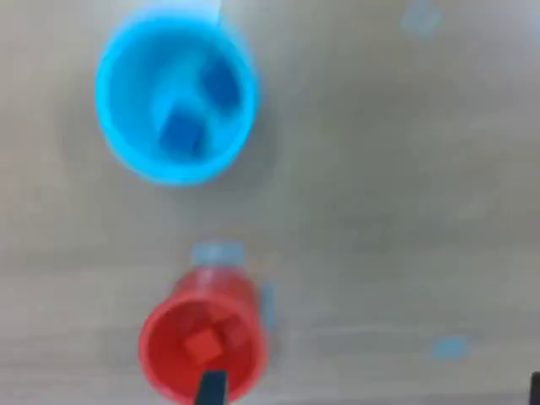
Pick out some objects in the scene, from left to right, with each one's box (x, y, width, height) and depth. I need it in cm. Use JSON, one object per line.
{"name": "blue cup", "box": [96, 10, 162, 176], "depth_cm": 39.2}
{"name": "red cup", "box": [139, 266, 128, 138], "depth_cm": 45.1}
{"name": "blue tape piece", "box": [192, 241, 54, 26], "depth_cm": 43.9}
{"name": "blue tape piece", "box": [260, 284, 16, 47], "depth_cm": 45.0}
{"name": "blue tape piece", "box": [401, 0, 41, 40], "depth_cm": 37.7}
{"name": "blue tape piece", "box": [432, 336, 37, 24], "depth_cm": 46.3}

